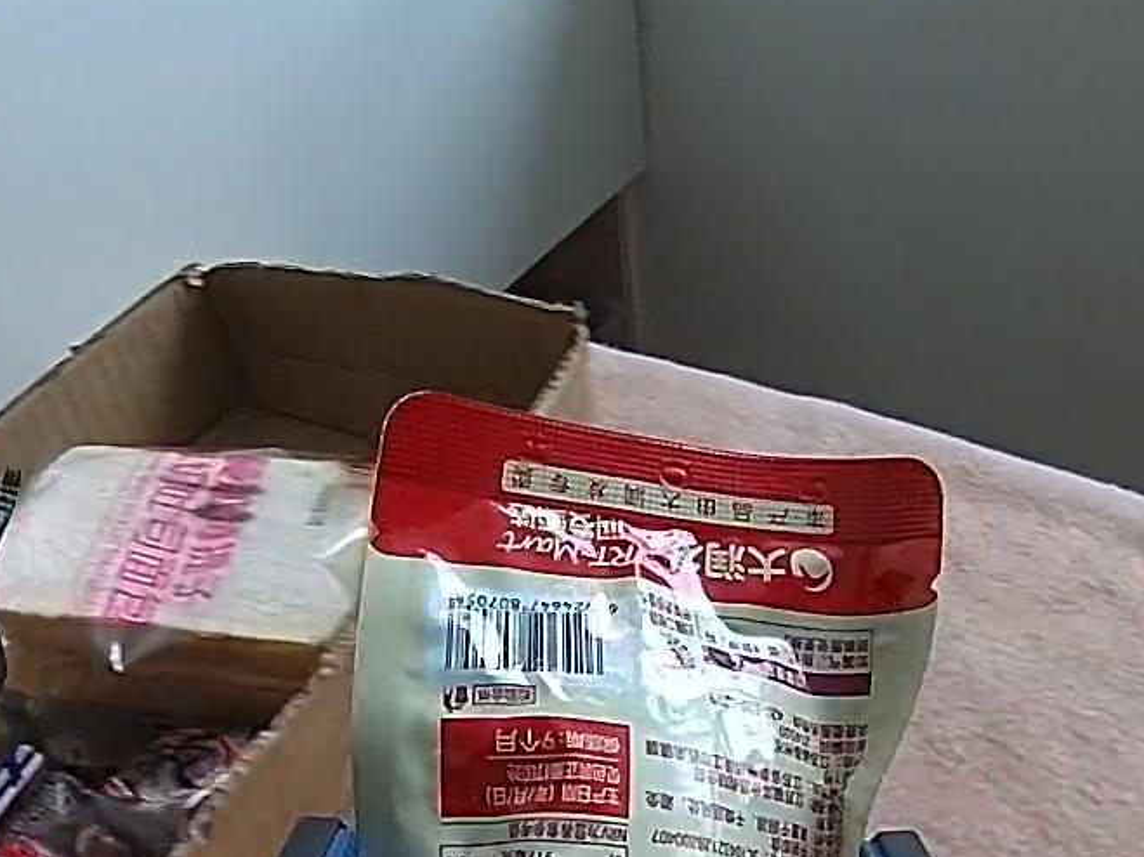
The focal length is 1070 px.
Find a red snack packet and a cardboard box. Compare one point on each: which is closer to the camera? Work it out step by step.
Red snack packet: at (634, 663), depth ≈ 11.6 cm
Cardboard box: at (228, 358), depth ≈ 37.1 cm
Depths: 11.6 < 37.1
Closer: red snack packet
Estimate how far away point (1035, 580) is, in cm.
29.2
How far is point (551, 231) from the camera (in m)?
0.715
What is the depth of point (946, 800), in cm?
24.5
